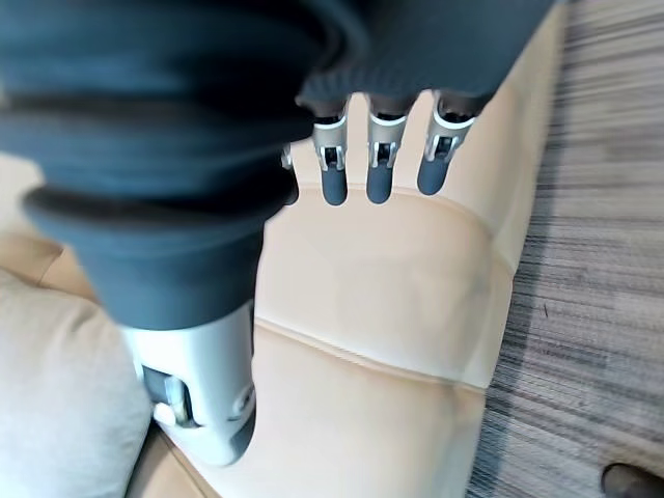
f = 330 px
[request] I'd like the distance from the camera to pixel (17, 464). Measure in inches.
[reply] Somewhere near 15.0 inches.
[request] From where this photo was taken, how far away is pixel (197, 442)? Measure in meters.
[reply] Roughly 0.073 meters.
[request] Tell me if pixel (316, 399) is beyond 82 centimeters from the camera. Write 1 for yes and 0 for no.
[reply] 0
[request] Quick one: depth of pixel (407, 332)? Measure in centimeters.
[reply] The depth is 32.2 centimeters.
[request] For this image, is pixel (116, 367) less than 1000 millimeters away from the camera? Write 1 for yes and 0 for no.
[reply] 1
